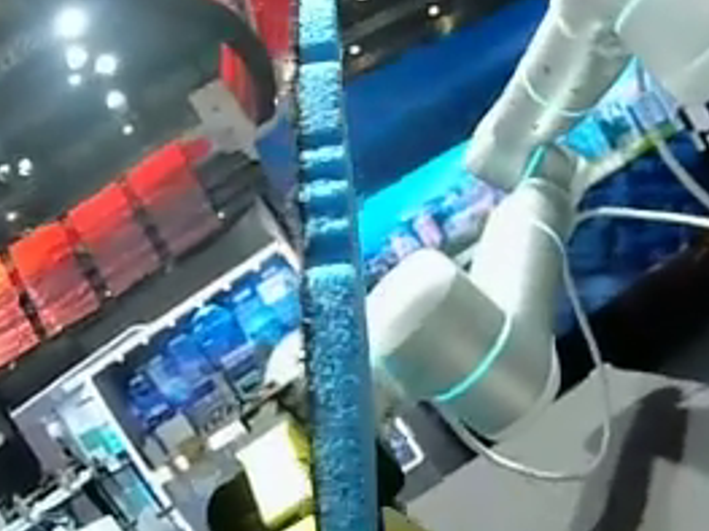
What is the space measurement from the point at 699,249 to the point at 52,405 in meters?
6.735

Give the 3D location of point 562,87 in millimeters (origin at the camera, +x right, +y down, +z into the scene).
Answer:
(200, -177, 515)

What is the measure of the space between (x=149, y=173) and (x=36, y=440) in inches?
139.31

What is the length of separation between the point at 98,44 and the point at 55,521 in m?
4.944

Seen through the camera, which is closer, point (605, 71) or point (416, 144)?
point (605, 71)

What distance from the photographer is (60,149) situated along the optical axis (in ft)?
20.013

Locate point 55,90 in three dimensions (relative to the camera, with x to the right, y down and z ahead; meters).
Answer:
(-3.208, -1.912, 5.324)

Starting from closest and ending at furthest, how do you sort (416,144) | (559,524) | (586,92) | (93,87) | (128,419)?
(586,92) → (559,524) → (416,144) → (93,87) → (128,419)

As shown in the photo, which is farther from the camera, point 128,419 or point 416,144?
point 128,419

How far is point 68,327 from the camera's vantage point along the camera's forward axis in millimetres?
6218

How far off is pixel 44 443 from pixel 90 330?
1.499 metres

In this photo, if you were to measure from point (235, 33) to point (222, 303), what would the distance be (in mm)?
3070

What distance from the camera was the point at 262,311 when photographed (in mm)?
6680

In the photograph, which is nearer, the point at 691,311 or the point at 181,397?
the point at 691,311

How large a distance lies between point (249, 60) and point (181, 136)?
1.597 meters

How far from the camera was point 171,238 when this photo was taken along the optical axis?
6622mm

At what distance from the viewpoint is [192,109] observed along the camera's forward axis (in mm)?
6849

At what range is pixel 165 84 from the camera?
6255mm

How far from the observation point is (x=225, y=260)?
6.718 m

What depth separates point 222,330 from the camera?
6.563 meters

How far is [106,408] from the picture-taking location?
613.5cm

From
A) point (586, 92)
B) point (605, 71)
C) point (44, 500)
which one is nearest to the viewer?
point (605, 71)

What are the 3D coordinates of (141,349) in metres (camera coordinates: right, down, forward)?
(-2.518, 0.954, 6.361)
